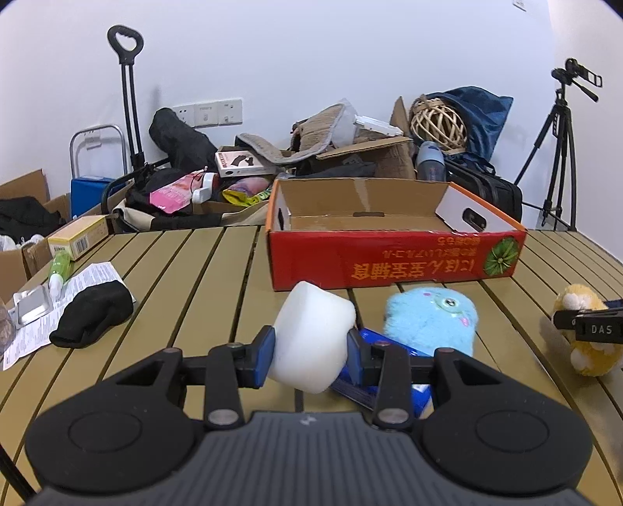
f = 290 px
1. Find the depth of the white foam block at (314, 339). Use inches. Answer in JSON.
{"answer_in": 5.2}
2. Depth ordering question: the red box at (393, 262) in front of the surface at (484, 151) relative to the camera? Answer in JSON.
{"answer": true}
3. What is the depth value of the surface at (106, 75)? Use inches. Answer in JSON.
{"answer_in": 29.3}
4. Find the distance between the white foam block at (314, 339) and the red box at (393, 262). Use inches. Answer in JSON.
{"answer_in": 7.9}
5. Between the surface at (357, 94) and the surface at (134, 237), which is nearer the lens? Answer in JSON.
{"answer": "surface at (134, 237)"}
